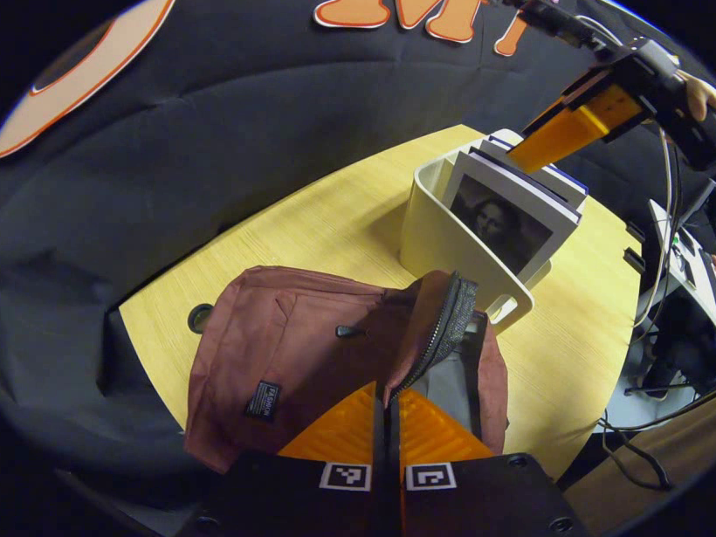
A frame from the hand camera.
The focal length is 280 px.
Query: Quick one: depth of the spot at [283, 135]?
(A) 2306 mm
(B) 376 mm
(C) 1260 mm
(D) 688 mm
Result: (B)
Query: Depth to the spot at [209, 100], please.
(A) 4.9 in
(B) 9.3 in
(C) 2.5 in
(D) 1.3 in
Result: (B)
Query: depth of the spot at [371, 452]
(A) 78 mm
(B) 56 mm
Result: (A)
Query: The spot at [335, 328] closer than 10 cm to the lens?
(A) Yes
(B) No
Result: (B)
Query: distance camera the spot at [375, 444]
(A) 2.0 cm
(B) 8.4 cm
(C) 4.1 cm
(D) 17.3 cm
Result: (B)
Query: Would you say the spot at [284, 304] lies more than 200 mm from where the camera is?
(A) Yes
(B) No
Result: (A)
